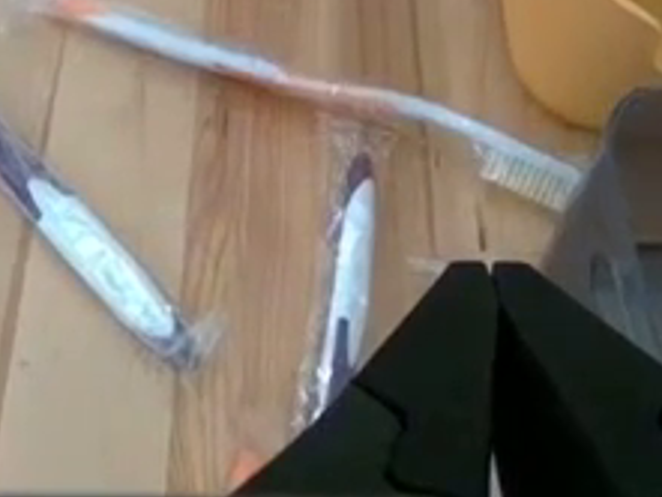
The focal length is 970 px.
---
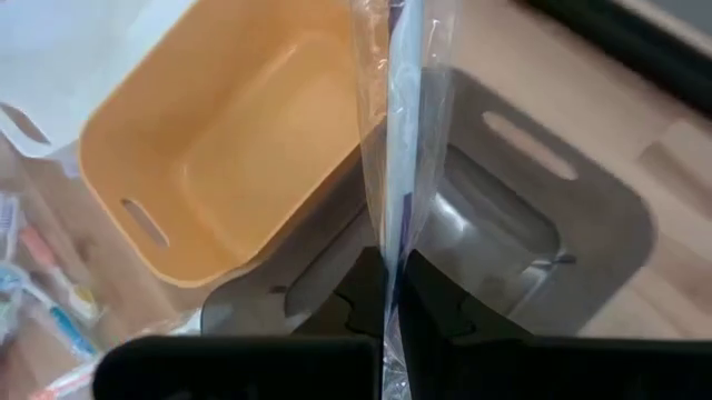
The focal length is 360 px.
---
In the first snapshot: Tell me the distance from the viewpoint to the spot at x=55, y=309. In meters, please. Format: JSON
{"result_m": 0.281}
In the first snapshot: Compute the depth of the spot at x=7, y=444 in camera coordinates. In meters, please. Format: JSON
{"result_m": 0.264}
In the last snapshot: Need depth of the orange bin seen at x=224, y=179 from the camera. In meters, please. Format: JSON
{"result_m": 0.289}
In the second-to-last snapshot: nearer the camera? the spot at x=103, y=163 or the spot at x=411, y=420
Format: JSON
{"result": "spot at x=411, y=420"}
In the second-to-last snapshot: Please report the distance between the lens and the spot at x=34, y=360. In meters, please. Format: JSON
{"result_m": 0.274}
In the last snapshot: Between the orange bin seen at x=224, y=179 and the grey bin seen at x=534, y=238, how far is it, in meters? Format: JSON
{"result_m": 0.232}
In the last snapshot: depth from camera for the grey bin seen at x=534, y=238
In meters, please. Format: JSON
{"result_m": 0.234}
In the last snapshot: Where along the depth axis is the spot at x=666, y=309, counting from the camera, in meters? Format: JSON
{"result_m": 0.211}
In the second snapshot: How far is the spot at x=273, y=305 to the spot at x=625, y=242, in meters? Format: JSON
{"result_m": 0.237}
